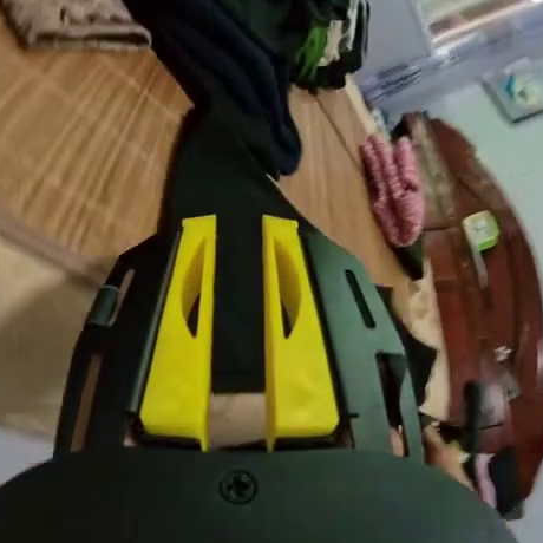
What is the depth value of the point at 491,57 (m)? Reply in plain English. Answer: About 2.45 metres from the camera.
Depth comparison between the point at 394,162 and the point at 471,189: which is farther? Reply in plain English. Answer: The point at 471,189 is the farther one.
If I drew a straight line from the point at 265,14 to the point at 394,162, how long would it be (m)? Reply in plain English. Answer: Close to 1.05 metres.
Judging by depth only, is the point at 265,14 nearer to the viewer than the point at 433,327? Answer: yes
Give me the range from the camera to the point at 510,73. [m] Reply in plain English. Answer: The camera is 2.39 metres from the point at 510,73.
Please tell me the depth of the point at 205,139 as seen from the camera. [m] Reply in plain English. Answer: It's about 0.39 metres away.
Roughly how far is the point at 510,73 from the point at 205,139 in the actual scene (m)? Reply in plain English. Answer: It's about 3.54 metres.
